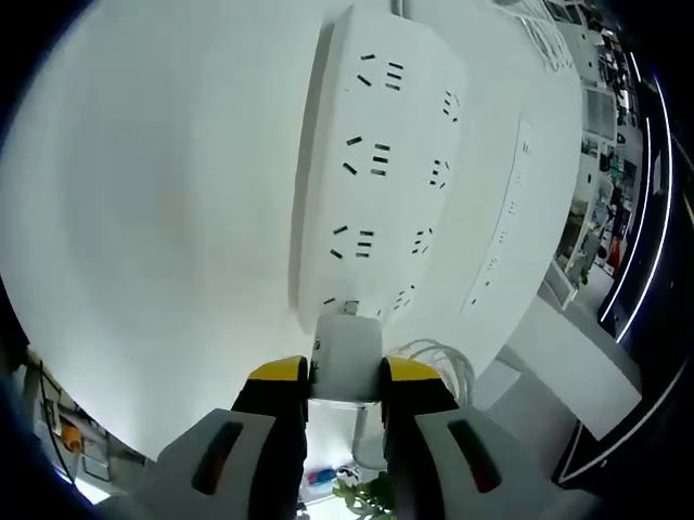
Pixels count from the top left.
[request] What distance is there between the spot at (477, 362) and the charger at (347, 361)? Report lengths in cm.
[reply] about 70.0 cm
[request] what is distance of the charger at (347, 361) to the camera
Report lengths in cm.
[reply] about 10.4 cm
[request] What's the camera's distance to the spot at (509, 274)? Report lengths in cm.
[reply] about 34.0 cm
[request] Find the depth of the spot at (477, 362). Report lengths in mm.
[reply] about 589 mm
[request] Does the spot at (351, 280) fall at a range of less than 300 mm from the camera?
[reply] yes
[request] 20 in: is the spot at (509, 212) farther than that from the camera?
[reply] no
